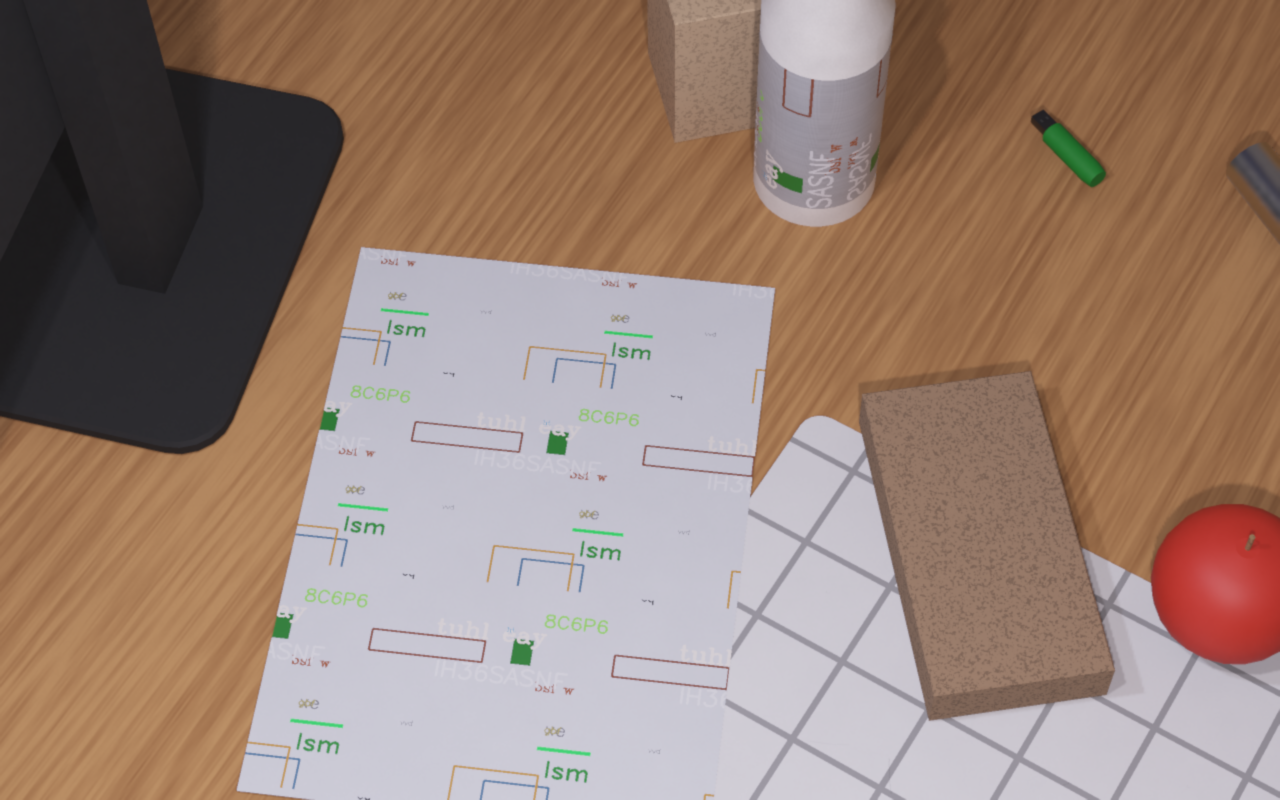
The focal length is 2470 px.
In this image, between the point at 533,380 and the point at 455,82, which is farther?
the point at 455,82

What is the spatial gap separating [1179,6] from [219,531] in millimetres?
584

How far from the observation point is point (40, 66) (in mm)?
1085

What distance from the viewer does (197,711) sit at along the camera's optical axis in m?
1.116

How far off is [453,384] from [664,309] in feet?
0.367

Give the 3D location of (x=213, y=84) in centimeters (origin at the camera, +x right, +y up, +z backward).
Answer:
(-22.4, 16.6, -129.6)

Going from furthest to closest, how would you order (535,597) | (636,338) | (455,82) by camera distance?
1. (455,82)
2. (636,338)
3. (535,597)

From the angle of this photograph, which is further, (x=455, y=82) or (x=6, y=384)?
(x=455, y=82)

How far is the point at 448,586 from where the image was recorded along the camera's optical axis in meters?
1.146

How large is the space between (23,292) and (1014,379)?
48.9cm

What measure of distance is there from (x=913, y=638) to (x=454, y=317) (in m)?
0.284

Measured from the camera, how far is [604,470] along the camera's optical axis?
1.178 metres

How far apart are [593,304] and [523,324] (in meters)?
0.036

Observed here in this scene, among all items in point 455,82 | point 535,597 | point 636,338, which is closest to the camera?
point 535,597

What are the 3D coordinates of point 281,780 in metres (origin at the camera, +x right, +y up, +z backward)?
(-0.159, -0.169, -1.096)

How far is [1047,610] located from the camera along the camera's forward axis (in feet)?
3.629

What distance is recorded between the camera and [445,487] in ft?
3.853

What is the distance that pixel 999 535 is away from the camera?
1.127m

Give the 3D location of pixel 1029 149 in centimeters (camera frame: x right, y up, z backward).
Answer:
(20.2, 13.0, -128.0)

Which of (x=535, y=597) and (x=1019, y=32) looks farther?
(x=1019, y=32)

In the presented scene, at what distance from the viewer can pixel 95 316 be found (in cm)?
121.9

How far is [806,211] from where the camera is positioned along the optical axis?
1.245m

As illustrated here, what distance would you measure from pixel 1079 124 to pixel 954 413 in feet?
0.697
